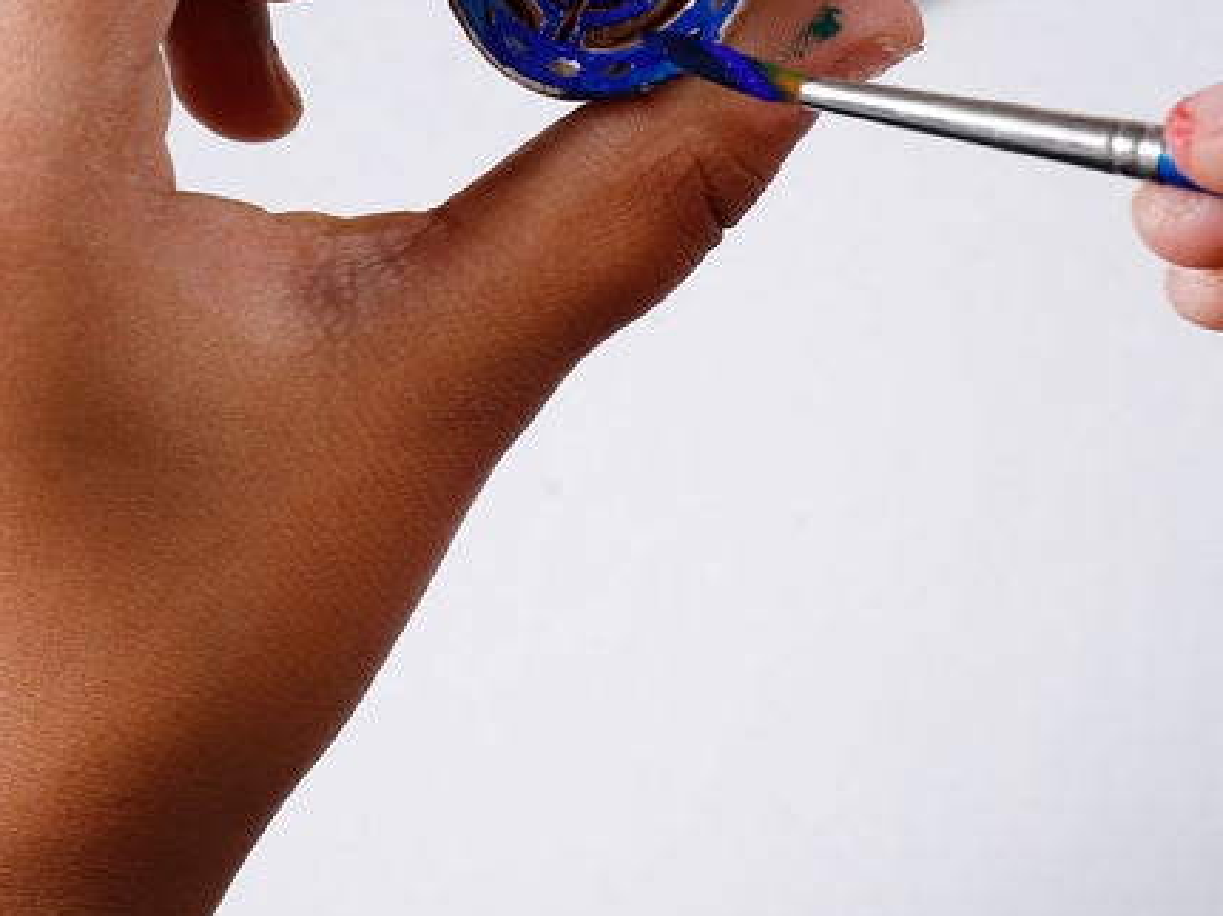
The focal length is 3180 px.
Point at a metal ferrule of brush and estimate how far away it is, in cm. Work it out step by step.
Pixel: (999, 126)
Edge pixels: (800, 89), (1161, 155)
Span in pixels = √((1161 − 800)² + (155 − 89)²) = 367 px
Physical span ≈ 3.6 cm
Distance from the camera = focal length × physical span ÷ span in pixels = 3180 × 3.6 ÷ 367 = 31.2 cm
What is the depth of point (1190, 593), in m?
0.427
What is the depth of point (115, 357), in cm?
30.5
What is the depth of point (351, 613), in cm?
31.6
